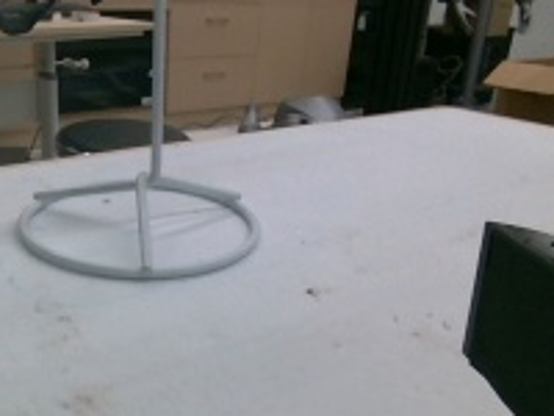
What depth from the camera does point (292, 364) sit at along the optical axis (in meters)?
0.23

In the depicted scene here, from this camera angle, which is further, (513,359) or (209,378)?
(209,378)

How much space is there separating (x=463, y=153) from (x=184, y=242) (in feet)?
1.07

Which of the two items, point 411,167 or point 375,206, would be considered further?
point 411,167

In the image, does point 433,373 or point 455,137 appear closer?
point 433,373

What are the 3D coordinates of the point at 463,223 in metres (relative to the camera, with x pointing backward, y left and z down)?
(-0.402, -0.113, 0.010)

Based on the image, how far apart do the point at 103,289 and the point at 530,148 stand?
0.47 m

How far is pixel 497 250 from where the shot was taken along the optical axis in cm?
10.0

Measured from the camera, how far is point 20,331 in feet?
0.75

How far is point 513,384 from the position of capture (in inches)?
3.68

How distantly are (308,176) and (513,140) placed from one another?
10.76 inches

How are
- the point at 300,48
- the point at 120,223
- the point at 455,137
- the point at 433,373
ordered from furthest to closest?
the point at 300,48
the point at 455,137
the point at 120,223
the point at 433,373

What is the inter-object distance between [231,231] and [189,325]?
0.353 ft

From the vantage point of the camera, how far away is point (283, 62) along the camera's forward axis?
142.16 inches

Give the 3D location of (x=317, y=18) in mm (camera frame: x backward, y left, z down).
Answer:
(-3684, -216, -1120)

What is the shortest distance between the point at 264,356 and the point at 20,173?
10.31 inches

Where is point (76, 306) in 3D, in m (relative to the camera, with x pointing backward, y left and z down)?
(-0.253, 0.088, 0.043)

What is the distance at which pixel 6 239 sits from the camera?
0.30 metres

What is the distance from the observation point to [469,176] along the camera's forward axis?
50.0 cm

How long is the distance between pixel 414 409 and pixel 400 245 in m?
0.15

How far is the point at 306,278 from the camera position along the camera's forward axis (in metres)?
0.30

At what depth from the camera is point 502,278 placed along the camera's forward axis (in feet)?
0.32

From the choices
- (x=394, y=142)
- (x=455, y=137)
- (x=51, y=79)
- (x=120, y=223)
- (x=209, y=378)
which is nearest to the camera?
(x=209, y=378)
